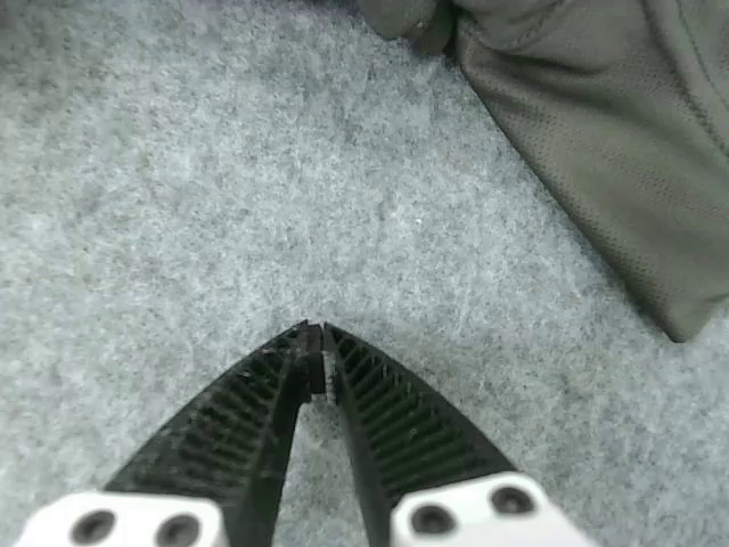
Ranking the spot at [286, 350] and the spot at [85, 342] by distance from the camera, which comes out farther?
The spot at [85, 342] is farther.

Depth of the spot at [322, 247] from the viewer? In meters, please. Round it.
Maybe 0.16 metres.

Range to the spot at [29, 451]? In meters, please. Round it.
Estimated at 0.15 metres.

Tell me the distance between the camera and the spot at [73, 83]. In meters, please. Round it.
The depth is 0.16 metres.

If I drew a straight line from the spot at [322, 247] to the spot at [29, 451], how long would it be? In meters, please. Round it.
Straight line: 0.10 metres.

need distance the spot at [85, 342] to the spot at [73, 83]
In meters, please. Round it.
It's about 0.08 metres.

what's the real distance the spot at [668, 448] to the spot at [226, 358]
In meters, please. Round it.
About 0.14 metres apart.

